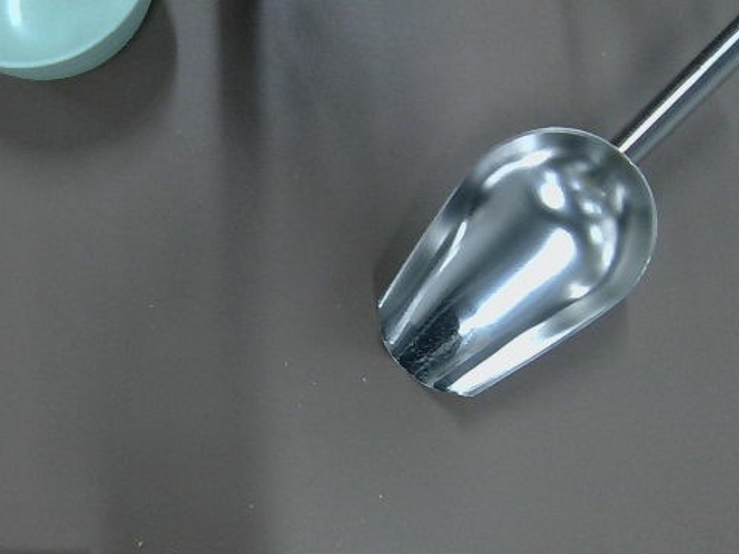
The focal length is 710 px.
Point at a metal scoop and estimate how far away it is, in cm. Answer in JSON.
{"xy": [540, 241], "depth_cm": 36.7}
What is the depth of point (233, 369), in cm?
39.9
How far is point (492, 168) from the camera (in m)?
0.364
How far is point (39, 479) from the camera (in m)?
0.402
